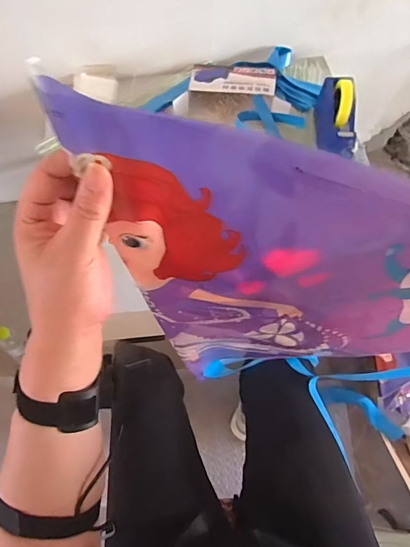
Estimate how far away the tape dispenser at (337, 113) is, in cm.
93.6
